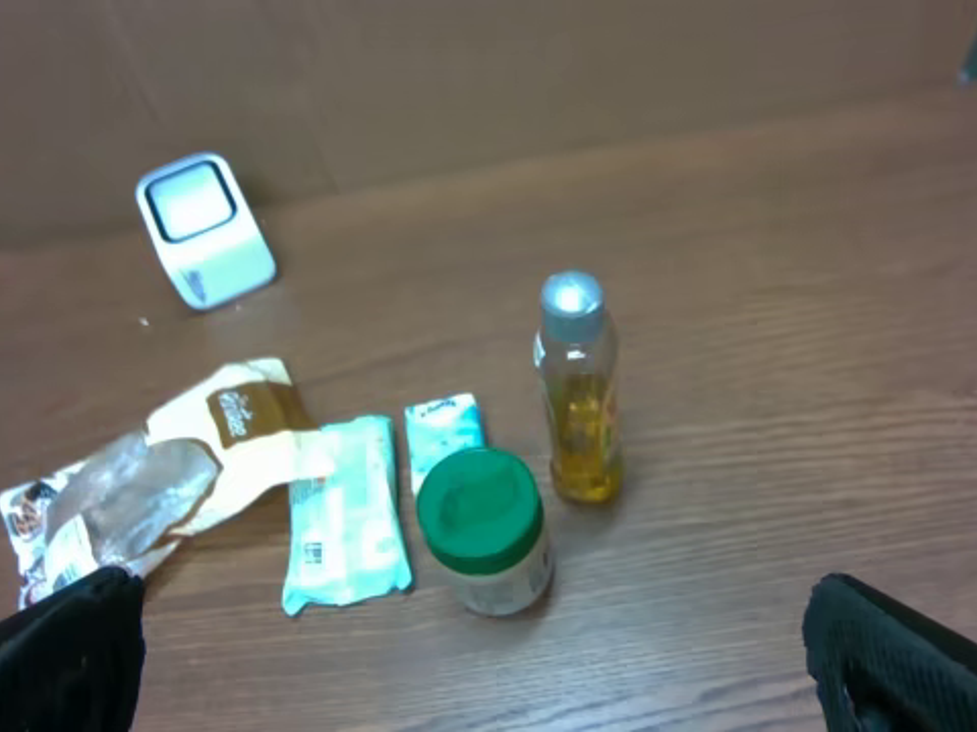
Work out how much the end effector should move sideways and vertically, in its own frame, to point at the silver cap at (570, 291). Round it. right 4cm / down 3cm
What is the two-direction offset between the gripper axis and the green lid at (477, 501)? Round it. left 1cm / down 14cm
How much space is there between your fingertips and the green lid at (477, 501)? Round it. about 25cm
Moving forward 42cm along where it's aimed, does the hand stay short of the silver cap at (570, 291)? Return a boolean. false
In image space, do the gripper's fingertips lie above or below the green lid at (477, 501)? below
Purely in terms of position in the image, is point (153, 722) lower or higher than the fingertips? lower
